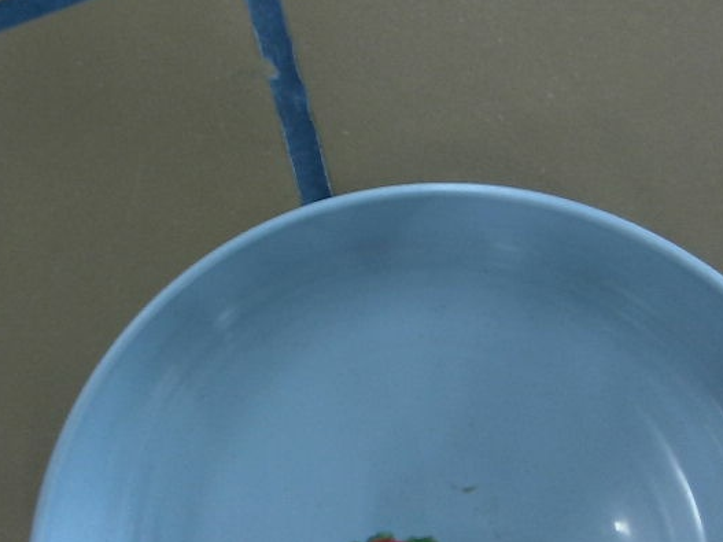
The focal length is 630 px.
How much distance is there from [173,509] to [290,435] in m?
0.04

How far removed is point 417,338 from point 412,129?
58 mm

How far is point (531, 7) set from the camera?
0.18 metres

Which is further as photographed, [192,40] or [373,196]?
[192,40]

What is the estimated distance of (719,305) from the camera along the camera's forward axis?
14.7cm

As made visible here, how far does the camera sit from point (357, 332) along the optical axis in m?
0.17

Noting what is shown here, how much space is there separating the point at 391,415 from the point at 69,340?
3.81 inches

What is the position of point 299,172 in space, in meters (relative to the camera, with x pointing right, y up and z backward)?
(-0.018, 0.028, -0.181)

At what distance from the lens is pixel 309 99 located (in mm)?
182

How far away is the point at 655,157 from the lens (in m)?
0.17

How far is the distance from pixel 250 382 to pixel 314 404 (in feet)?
0.06

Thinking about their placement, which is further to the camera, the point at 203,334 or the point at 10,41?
the point at 10,41

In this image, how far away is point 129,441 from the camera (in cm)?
16.4

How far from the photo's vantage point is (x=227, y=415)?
0.564ft

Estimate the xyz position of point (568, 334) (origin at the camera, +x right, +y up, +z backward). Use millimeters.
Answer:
(53, -16, -166)

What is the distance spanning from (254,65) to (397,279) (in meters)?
0.08

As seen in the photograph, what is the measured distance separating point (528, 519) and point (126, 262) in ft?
0.43

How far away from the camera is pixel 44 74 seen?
7.45 inches

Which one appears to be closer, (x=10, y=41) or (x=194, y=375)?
(x=194, y=375)

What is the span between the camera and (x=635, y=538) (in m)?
0.16

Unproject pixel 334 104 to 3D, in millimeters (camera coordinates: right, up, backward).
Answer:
(-8, 47, -181)
